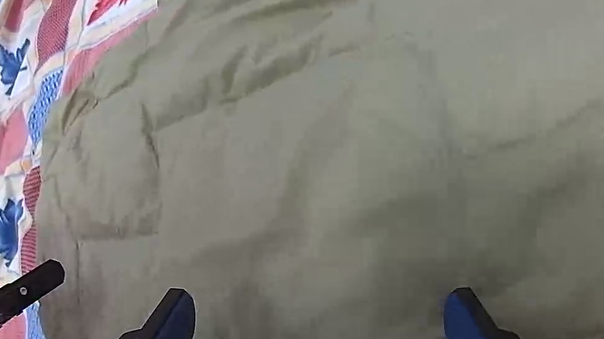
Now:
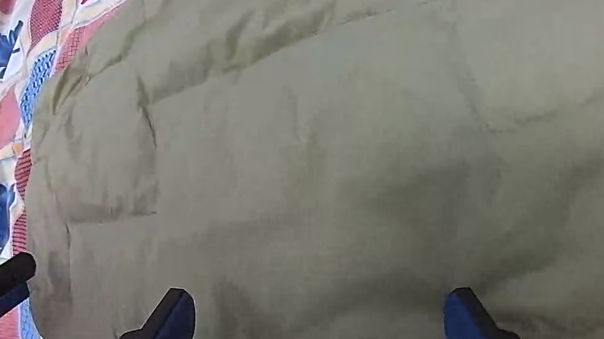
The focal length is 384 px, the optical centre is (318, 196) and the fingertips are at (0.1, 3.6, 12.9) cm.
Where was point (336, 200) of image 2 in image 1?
[322, 222]
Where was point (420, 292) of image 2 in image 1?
[398, 307]
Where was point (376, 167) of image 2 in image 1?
[358, 192]
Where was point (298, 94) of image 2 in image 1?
[288, 124]
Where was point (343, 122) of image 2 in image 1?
[329, 150]
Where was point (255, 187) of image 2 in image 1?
[249, 211]
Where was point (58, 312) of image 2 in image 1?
[68, 324]
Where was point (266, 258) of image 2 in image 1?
[259, 275]
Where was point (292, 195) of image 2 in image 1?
[282, 218]
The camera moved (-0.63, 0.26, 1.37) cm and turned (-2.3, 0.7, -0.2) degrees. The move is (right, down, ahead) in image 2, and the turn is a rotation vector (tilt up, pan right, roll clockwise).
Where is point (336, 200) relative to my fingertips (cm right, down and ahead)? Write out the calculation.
Match in image 1: (322, 222)
Lens distortion: small
Corrected for the turn = (322, 222) rotated by (2.3, -0.7, 0.2) degrees = (317, 207)
Disparity in x = 317 - 336 = -19 px
Pixels from centre = 317 - 318 = -1 px
Depth = (focal length * move right - pixels from centre * move ahead) / disparity = (384 * (-0.63) - (-1) * 1.37) / (-19) = (-241.92 - (-1.37)) / (-19) = -240.55 / (-19) = 12.7 cm
Right of the camera = (x - centre x) * depth / focal length = (336 - 318) * 12.7 / 384 = 0.6 cm
Down from the camera = (y - centre y) * depth / focal length = (200 - 196) * 12.7 / 384 = 0.1 cm
Offset = (right, down, depth) - fingertips = (0.6, 0.1, 12.7) - (0.1, 3.6, 12.9) = (0.5, -3.5, -0.2) cm
Would closing now pinch that exact spot? no
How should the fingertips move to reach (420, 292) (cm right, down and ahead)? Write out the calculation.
Match in image 1: (398, 307)
Lens distortion: small
Corrected for the turn = (398, 307) rotated by (2.3, -0.7, 0.2) degrees = (392, 290)
Disparity in x = 392 - 420 = -28 px
Pixels from centre = 392 - 318 = 74 px
Depth = (focal length * move right - pixels from centre * move ahead) / disparity = (384 * (-0.63) - 74 * 1.37) / (-28) = (-241.92 - 101.38) / (-28) = -343.3 / (-28) = 12.3 cm
Right of the camera: about 3.4 cm
Down from the camera: about 3.2 cm
Offset = (right, down, depth) - fingertips = (3.4, 3.2, 12.3) - (0.1, 3.6, 12.9) = (3.3, -0.4, -0.6) cm
Would closing now pinch that exact spot? maybe
